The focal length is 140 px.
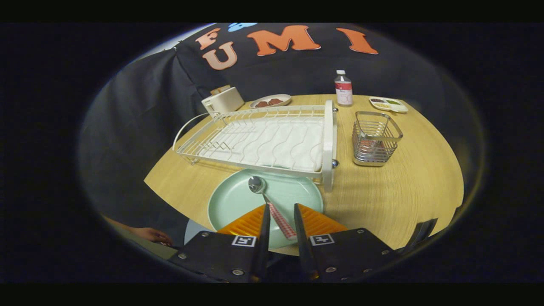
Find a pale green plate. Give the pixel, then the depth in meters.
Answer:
(231, 199), 0.257 meters

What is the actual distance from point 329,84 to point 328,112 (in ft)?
2.034

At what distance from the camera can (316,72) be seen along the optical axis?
59.4 cm

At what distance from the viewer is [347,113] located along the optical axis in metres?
0.416

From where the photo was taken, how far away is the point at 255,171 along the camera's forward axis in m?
0.288

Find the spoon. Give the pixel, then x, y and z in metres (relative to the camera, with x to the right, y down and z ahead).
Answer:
[256, 185], at (-0.035, 0.055, 0.248)

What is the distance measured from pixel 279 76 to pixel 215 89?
1.224 feet

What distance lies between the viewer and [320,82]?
0.638 m

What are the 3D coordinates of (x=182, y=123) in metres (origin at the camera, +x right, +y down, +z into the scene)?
(-0.775, -0.332, 0.941)

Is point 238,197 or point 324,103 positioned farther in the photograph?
point 324,103

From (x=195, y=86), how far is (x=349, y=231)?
1.324 metres

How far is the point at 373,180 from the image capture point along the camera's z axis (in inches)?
8.27

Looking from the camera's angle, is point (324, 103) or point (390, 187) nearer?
point (390, 187)

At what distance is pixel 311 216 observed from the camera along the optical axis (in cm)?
11.1

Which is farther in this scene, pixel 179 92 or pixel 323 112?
pixel 179 92

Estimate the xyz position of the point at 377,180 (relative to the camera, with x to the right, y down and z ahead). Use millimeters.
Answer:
(188, 47, 207)

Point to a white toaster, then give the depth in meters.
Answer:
(223, 101), 0.599 meters

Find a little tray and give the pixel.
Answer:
[389, 104]

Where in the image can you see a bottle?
(343, 88)

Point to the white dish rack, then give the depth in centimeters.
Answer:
[272,140], 38.6 centimeters

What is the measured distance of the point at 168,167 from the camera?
0.470m

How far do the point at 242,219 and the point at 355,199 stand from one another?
19.0cm

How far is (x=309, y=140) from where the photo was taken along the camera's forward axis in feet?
1.119
